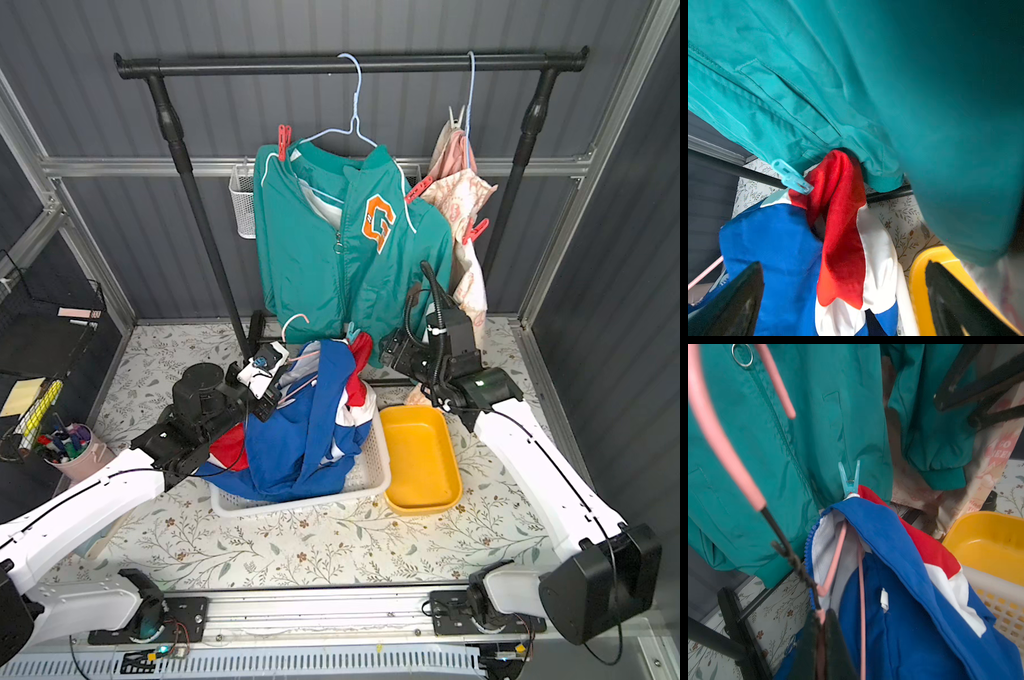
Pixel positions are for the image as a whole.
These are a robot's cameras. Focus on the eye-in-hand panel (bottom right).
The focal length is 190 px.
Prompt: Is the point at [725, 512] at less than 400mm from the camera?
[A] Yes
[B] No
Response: A

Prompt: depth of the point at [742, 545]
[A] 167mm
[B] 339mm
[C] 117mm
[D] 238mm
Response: D

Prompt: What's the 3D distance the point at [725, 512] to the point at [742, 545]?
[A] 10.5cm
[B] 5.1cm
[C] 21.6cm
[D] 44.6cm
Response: B

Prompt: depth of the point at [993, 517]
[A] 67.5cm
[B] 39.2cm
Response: B

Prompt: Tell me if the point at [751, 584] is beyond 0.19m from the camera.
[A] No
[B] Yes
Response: B

